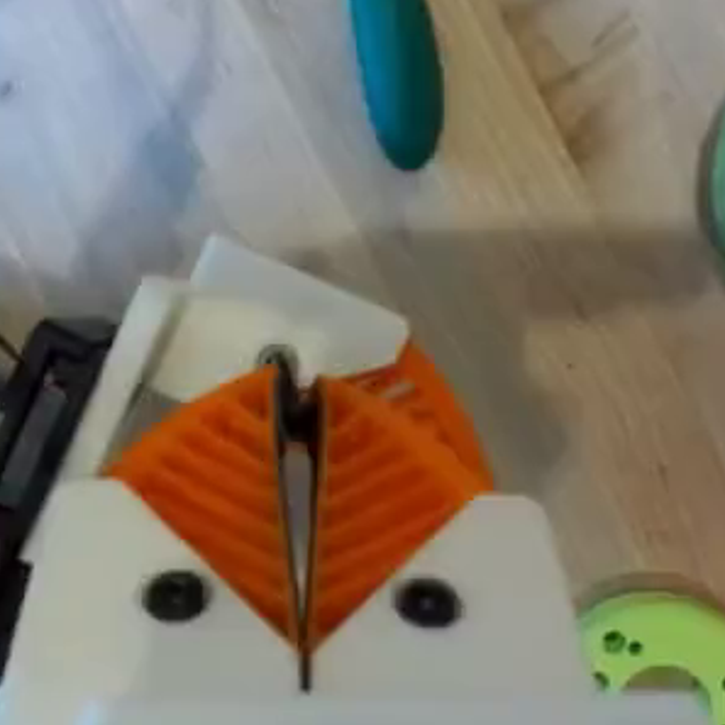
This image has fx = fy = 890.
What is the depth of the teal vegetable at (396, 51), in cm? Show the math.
Real size ≈ 3.1 cm
Edges: (357, 60), (436, 44)
Size in pixels = √((436 − 357)² + (60 − 44)²) = 81 px
Depth = focal length × real size ÷ size in pixels = 890 × 3.1 ÷ 81 = 34.1 cm
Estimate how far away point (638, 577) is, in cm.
38.2
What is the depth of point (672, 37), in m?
0.36
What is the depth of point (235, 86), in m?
0.38
